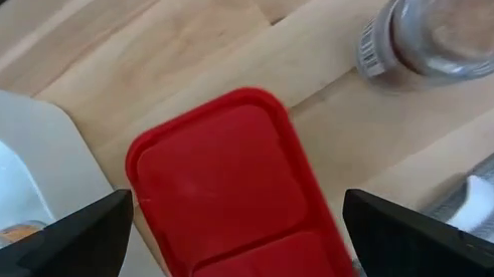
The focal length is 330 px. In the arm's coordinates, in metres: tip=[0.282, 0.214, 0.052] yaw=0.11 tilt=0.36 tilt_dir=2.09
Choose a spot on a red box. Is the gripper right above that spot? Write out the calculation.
Red box: at (236, 198)
Going straight down, the gripper lands at: (240, 202)
Offset right in the picture: about 0.001 m
Offset up in the picture: about 0.006 m
Picture right, in the arm's axes = (cos(yaw), sin(yaw)) = (cos(0.11), sin(0.11)) = (0.994, 0.110)
Picture up, in the arm's axes = (-sin(yaw), cos(yaw)) = (-0.110, 0.994)
Move = offset right * picture right + offset up * picture up = 0.001 * (0.994, 0.110) + 0.006 * (-0.110, 0.994) = (0.000, 0.006) m
New position = tip + move = (0.282, 0.214) + (0.000, 0.006) = (0.282, 0.220) m
Distance to move = sqrt(0.000^2 + 0.006^2) = 0.006 m
Lined up (within 0.02 m)? 0.006 < 0.02, so yes
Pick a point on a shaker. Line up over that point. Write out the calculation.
Shaker: at (444, 22)
Going straight down, the gripper lands at: (240, 202)
Offset right in the picture: about 0.060 m
Offset up in the picture: about 0.056 m
Picture right, in the arm's axes = (cos(yaw), sin(yaw)) = (cos(0.11), sin(0.11)) = (0.994, 0.110)
Picture up, in the arm's axes = (-sin(yaw), cos(yaw)) = (-0.110, 0.994)
Move = offset right * picture right + offset up * picture up = 0.060 * (0.994, 0.110) + 0.056 * (-0.110, 0.994) = (0.053, 0.062) m
New position = tip + move = (0.282, 0.214) + (0.053, 0.062) = (0.335, 0.276) m
Distance to move = sqrt(0.053^2 + 0.062^2) = 0.082 m
Lined up already (within 0.02 m)? 0.082 >= 0.02, so no
